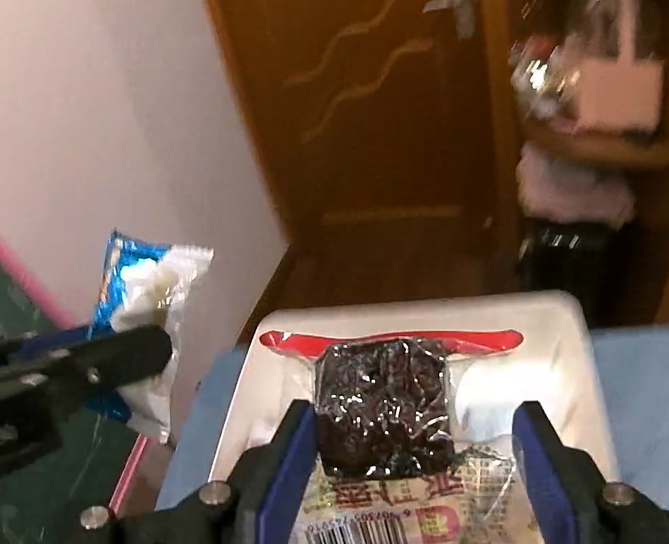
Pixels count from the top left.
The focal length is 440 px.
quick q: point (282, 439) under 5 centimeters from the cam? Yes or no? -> No
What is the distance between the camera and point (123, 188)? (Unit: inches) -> 38.8 inches
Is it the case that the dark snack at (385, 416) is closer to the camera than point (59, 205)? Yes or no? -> Yes
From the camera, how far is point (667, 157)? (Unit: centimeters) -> 58.3 centimeters
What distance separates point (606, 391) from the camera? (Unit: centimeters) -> 34.9 centimeters
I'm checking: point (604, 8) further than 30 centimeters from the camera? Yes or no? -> Yes
